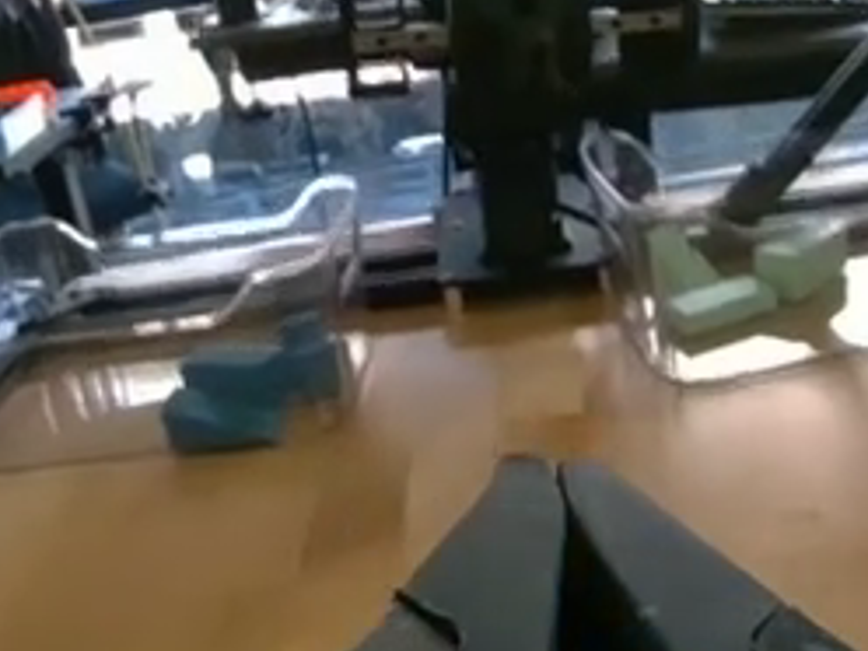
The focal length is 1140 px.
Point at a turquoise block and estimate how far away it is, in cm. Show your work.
Position in the image: (211, 425)
Edges: (162, 421), (281, 421)
Apparent size = 281 - 162 = 119 px
Physical size ≈ 6.8 cm
Distance = focal length × physical size / apparent size = 1140 × 6.8 / 119 = 65.1 cm
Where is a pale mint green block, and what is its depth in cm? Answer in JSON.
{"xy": [726, 302], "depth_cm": 66.4}
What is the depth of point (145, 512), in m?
0.581
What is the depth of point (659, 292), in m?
0.665
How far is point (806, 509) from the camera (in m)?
0.488
